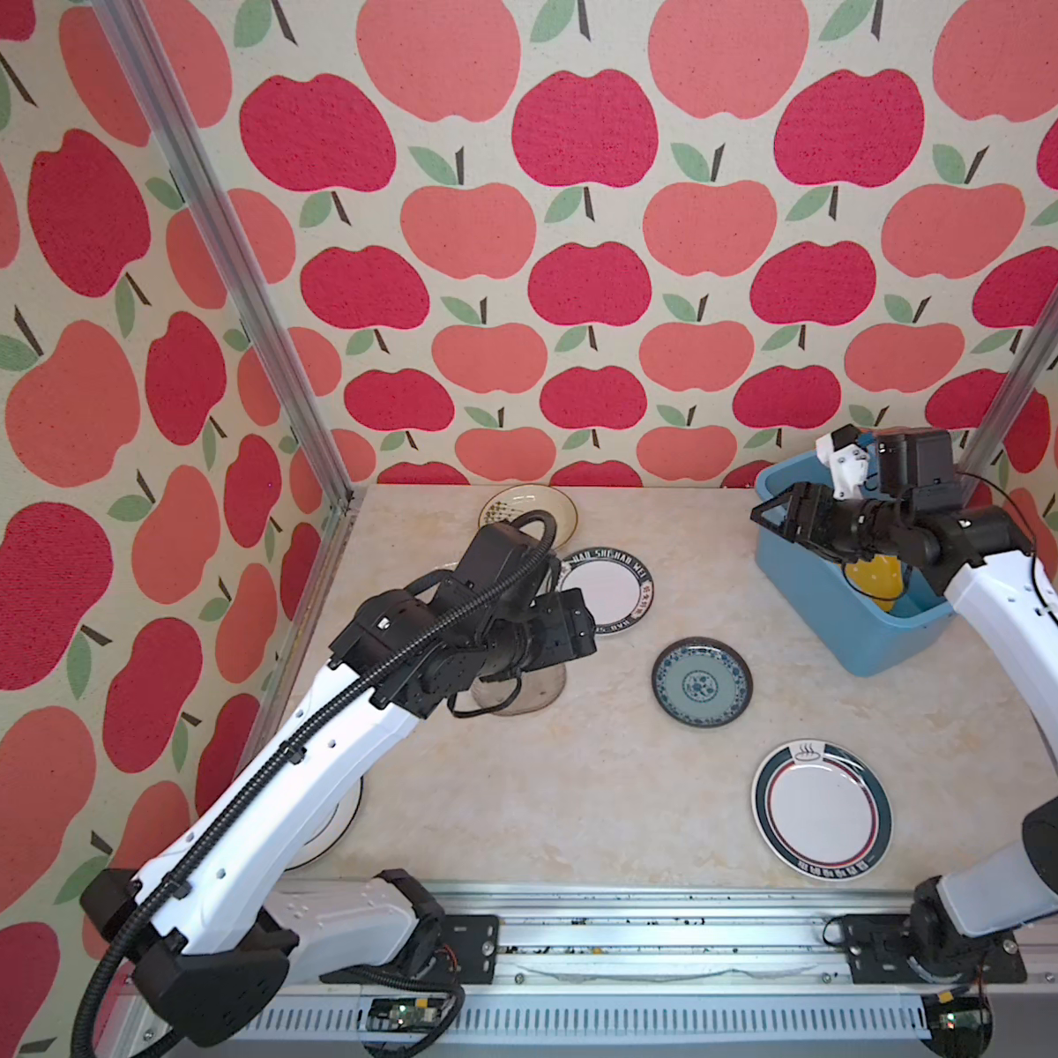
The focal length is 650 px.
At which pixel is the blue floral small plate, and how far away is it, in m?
(699, 682), 0.976 m
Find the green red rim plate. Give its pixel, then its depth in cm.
(823, 809), 85.9 cm
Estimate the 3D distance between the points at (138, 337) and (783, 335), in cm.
87.5
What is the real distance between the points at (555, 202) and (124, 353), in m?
0.56
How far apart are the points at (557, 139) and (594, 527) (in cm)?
60.1
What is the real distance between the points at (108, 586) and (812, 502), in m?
0.76
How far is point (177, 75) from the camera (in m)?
0.76
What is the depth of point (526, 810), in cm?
86.1
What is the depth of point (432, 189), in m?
0.87
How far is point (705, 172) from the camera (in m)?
0.87
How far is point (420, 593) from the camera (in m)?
0.51
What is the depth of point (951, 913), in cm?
64.1
